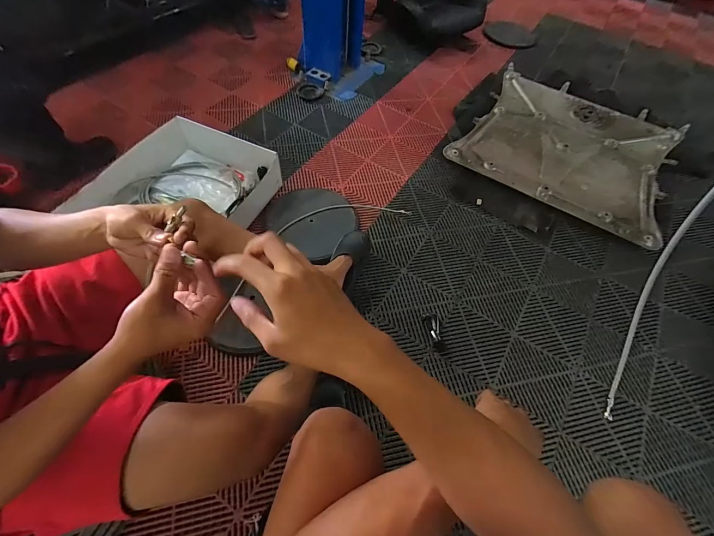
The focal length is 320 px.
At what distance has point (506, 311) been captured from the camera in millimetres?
1004

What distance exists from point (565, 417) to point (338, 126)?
1.364 m

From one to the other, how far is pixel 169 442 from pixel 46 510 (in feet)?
0.526

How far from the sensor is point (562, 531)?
0.769 feet

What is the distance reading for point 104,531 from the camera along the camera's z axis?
0.584 m

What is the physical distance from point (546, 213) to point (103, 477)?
4.508ft

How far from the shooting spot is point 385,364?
25.5 centimetres

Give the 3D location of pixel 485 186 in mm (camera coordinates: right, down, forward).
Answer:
(511, -322, 1261)

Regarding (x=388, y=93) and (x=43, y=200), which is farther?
(x=388, y=93)

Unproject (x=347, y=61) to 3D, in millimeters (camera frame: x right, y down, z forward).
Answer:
(-50, -1068, 1645)

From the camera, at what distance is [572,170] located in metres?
1.265

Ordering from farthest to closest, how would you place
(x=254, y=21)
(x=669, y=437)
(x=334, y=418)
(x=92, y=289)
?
(x=254, y=21) → (x=669, y=437) → (x=92, y=289) → (x=334, y=418)

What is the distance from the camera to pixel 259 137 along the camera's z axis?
1.384 metres

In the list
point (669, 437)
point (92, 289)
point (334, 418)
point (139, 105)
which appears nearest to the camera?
point (334, 418)

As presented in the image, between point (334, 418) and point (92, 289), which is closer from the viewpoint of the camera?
point (334, 418)

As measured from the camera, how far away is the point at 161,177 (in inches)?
46.02

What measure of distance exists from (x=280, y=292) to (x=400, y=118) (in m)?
1.425

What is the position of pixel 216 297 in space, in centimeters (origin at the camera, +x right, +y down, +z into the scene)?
(-14.7, 3.1, 33.3)

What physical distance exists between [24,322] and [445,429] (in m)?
0.621

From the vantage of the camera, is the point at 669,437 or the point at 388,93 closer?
the point at 669,437

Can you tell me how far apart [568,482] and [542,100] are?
1.444 metres

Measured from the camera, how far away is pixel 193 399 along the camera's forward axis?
2.704 feet

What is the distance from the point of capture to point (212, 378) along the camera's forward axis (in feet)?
2.800
